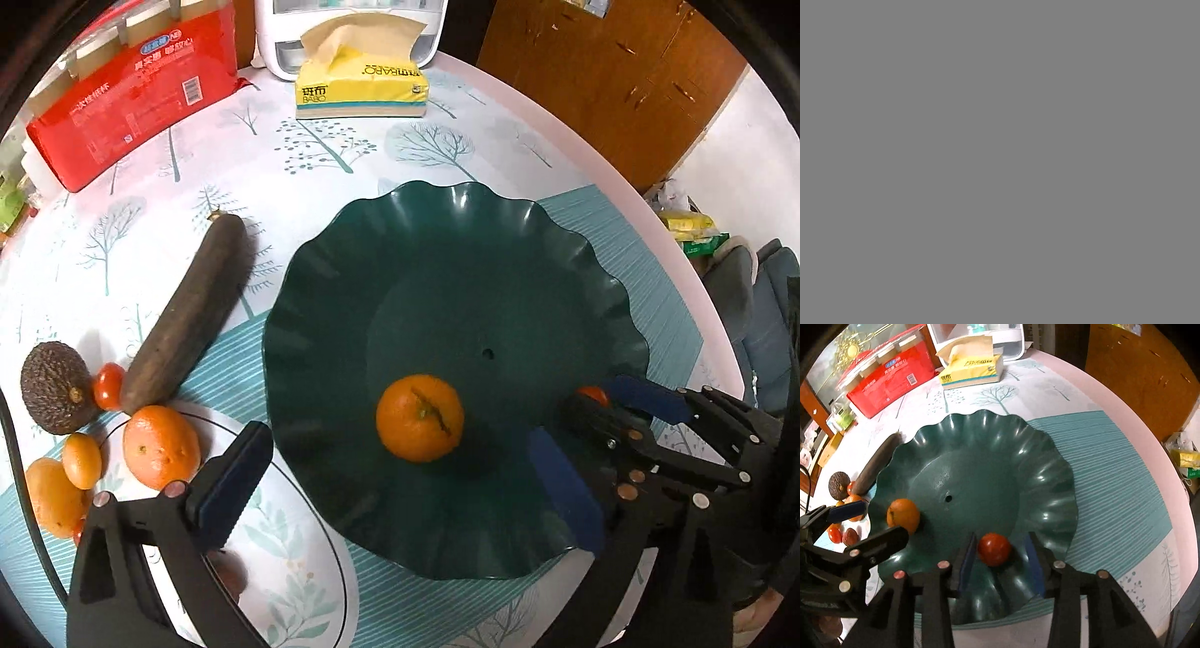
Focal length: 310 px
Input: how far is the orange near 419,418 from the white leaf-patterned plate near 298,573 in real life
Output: Around 4.3 inches, point to point.
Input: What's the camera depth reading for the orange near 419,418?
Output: It's roughly 4.8 inches from the lens.
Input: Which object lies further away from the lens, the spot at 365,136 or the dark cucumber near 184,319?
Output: That would be the spot at 365,136.
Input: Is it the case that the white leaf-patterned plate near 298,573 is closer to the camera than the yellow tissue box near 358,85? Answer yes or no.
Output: yes
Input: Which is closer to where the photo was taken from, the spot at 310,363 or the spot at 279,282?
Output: The spot at 310,363 is closer.
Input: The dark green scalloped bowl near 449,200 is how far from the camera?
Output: Around 7.5 inches.
